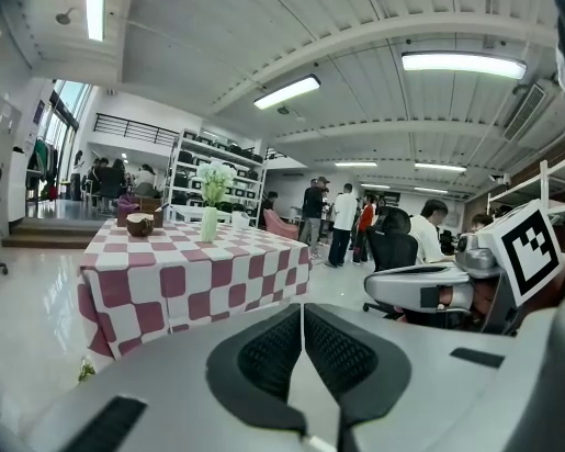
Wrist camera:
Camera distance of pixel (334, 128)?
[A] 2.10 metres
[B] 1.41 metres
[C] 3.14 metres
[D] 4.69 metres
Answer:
C
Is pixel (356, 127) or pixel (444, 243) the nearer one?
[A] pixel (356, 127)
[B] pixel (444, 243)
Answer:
A
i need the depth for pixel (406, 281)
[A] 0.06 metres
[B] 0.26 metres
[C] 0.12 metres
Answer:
C
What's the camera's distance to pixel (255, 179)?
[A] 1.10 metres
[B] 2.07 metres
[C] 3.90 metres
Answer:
C
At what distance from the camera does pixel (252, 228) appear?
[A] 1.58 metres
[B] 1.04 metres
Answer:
B
